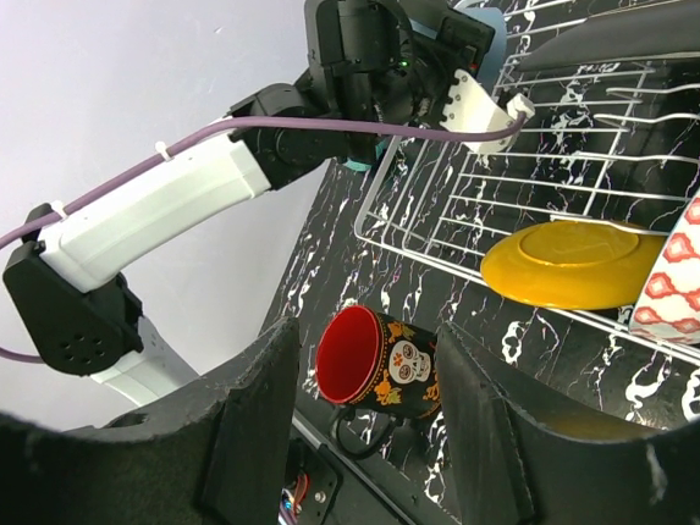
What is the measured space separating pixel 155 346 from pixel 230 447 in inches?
16.93

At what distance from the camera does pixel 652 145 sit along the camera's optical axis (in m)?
0.429

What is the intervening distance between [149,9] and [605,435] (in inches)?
34.64

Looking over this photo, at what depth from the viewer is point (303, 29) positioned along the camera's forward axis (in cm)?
87.8

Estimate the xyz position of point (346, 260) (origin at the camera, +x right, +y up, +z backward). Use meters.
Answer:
(-0.005, 0.003, -0.763)

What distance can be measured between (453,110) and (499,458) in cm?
42.8

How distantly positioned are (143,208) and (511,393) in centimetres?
35.8

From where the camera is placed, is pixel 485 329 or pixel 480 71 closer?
pixel 480 71

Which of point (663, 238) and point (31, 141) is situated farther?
point (31, 141)

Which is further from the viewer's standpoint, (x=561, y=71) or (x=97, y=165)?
(x=97, y=165)

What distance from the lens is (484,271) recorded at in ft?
1.262

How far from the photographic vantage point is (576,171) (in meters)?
0.485

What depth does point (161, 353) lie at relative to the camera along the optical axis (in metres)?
0.475

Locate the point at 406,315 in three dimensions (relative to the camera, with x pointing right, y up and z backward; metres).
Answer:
(0.072, -0.068, -0.611)

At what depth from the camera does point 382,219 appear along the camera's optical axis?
0.720 meters

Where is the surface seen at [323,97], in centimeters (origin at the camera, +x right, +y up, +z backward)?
(-2.1, 12.9, -37.6)

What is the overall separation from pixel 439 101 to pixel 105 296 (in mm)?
349

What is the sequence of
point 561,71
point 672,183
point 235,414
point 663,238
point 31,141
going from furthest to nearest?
point 31,141
point 561,71
point 672,183
point 663,238
point 235,414

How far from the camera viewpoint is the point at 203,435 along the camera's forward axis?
6.6cm

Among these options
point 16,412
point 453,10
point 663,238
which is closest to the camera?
point 663,238

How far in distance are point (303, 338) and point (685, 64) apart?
60.8 cm

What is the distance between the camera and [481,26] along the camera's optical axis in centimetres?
42.3

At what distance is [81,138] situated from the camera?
0.741 meters
